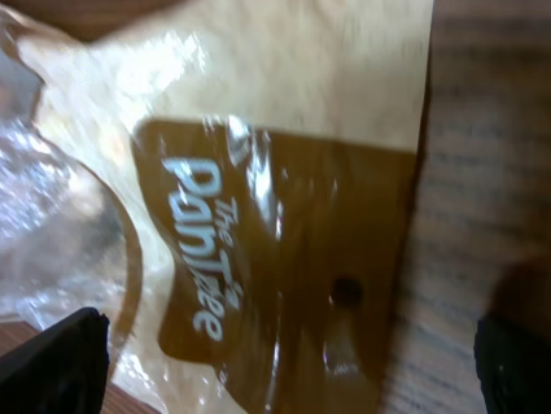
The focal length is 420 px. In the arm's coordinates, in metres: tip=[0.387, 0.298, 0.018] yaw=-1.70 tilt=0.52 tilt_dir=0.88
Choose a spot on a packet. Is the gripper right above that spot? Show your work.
Packet: pixel (232, 113)
Where the gripper would land: (329, 304)
Offset right in the picture ≈ -0.025 m
Offset up in the picture ≈ 0.049 m
Picture right, in the arm's axes = (cos(yaw), sin(yaw)) = (cos(-1.70), sin(-1.70)) = (-0.129, -0.992)
Picture up, in the arm's axes = (-sin(yaw), cos(yaw)) = (0.992, -0.129)
Move = offset right × picture right + offset up × picture up = -0.025 × (-0.129, -0.992) + 0.049 × (0.992, -0.129) = (0.052, 0.018) m
Target = tip + move = (0.387, 0.298) + (0.052, 0.018) = (0.439, 0.316) m
Distance to move = √(0.052² + 0.018²) = 0.055 m
Lined up (within 0.02 m)? 0.055 ≥ 0.02, so no
